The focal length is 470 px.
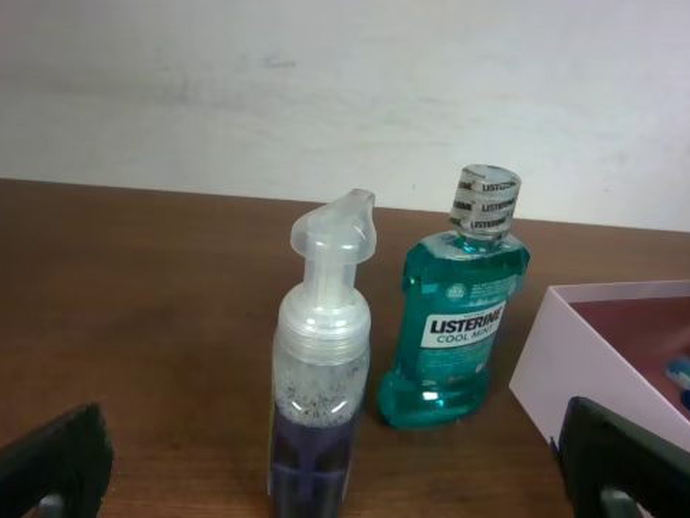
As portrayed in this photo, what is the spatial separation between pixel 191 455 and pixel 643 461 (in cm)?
26.6

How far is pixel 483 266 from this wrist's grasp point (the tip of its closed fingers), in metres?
0.178

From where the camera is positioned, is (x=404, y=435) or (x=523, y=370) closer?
(x=404, y=435)

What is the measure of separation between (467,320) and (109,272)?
1.119 feet

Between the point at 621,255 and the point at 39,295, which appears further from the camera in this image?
the point at 621,255

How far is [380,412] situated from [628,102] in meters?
0.509

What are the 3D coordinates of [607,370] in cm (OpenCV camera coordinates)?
(14.8, 6.3, 26.3)

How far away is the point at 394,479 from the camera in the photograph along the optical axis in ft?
0.917

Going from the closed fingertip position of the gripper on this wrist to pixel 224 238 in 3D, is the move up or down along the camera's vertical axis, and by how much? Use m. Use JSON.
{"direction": "up", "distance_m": 0.057}

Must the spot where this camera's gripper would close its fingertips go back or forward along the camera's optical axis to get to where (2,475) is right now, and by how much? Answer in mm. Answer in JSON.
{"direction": "back", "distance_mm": 29}

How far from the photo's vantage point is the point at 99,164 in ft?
1.947

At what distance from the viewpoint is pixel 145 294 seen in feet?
1.364

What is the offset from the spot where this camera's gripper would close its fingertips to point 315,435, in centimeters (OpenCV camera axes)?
(-1.1, 4.2, 10.4)

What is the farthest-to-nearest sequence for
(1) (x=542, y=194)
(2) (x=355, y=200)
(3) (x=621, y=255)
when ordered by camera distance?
1. (1) (x=542, y=194)
2. (3) (x=621, y=255)
3. (2) (x=355, y=200)

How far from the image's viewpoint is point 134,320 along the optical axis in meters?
0.383

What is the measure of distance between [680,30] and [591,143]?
0.148 meters

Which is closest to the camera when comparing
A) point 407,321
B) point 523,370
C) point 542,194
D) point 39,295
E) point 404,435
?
point 407,321

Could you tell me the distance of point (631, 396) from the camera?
0.244 metres

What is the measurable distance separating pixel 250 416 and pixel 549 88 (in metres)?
0.509

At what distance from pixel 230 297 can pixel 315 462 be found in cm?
24.1

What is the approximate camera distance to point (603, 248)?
0.598 metres

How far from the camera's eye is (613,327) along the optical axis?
34.5 centimetres

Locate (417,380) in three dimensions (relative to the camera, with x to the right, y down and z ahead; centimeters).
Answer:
(4.6, 7.7, 29.5)

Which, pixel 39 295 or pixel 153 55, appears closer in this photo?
pixel 39 295

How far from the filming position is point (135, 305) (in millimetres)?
400

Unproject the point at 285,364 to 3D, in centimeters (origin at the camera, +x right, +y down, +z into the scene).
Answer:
(-2.5, 4.4, 19.5)

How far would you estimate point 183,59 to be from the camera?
53.6cm
